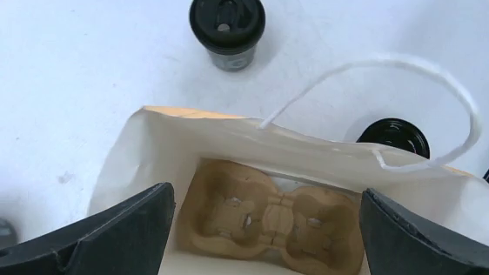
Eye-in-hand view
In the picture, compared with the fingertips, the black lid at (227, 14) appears higher.
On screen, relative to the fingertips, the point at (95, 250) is lower.
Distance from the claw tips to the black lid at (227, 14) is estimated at 11.9 inches.
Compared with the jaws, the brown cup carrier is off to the left.
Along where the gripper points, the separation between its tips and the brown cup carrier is 5.0 inches.
